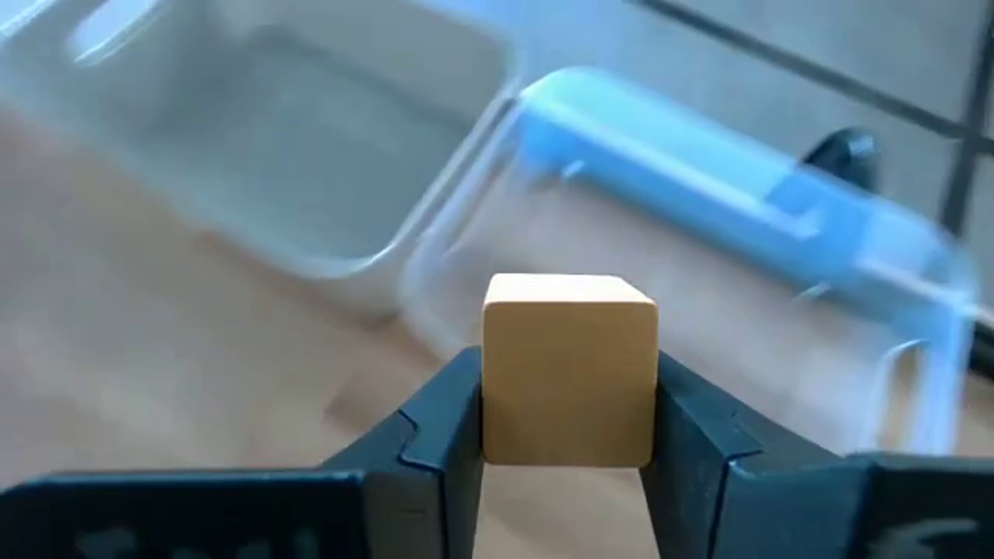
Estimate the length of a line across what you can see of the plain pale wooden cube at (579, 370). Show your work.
Real size ≈ 2.9 cm
Edge pixels: (482, 368), (658, 372)
Size in pixels = √((658 − 482)² + (372 − 368)²) = 176 px
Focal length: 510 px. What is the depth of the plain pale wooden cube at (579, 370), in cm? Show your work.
Distance = focal length × real size / size in pixels = 510 × 2.9 / 176 = 8.4 cm
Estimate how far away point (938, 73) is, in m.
1.599
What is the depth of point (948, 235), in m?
1.354
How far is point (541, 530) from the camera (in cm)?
23.0
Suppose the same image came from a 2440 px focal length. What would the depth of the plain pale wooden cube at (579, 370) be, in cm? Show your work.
Distance = focal length × real size / size in pixels = 2440 × 2.9 / 176 = 40.2 cm
